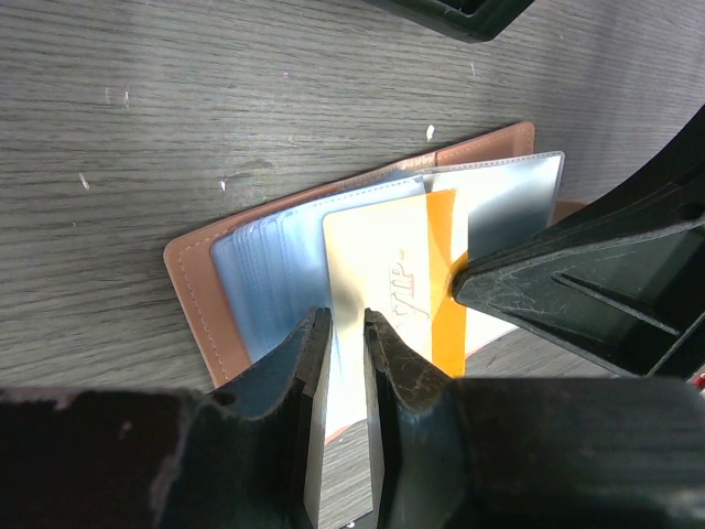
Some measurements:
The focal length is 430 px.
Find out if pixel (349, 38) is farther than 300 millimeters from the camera no
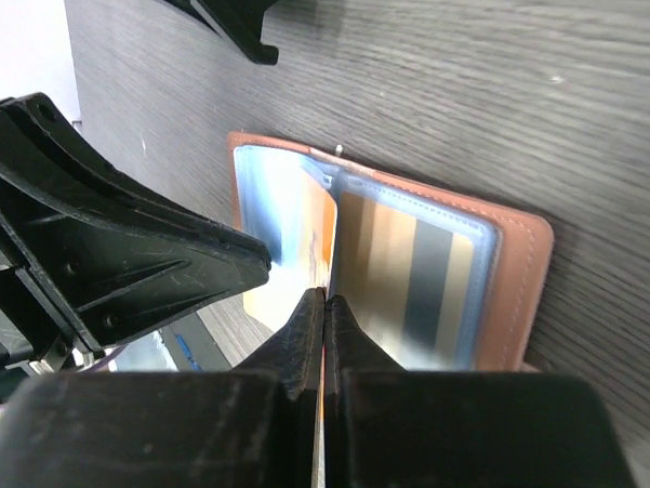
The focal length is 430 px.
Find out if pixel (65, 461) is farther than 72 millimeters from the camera no
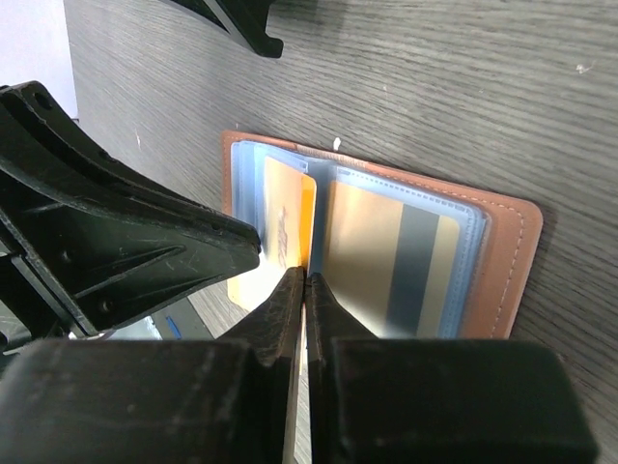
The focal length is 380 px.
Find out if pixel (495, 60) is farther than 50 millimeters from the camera yes
